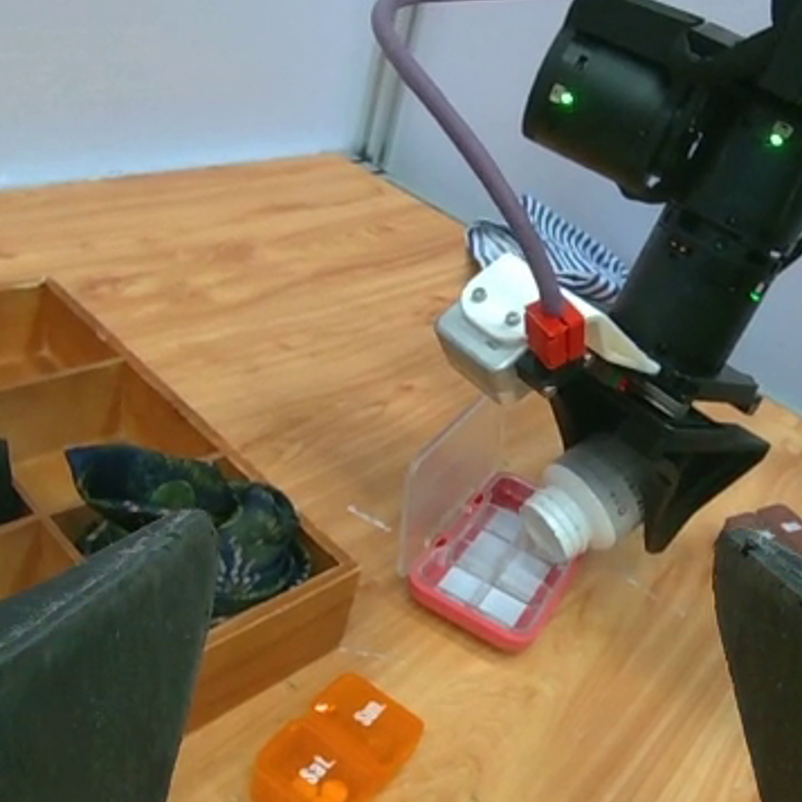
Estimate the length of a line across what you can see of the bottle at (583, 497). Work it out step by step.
True size ≈ 4.7 cm
Edge pixels: (554, 464), (619, 539)
Size in the image = sqrt((619 - 554)^2 + (539 - 464)^2) = 99 px
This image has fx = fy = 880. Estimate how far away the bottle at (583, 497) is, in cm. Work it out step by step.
Distance = focal length * true size / size in the image = 880 * 4.7 / 99 = 41.8 cm
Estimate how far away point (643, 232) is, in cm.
82.4
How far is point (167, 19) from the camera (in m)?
0.707
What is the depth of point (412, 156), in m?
0.955
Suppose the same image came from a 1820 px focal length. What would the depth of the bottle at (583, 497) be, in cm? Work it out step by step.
Distance = focal length * true size / size in the image = 1820 * 4.7 / 99 = 86.4 cm
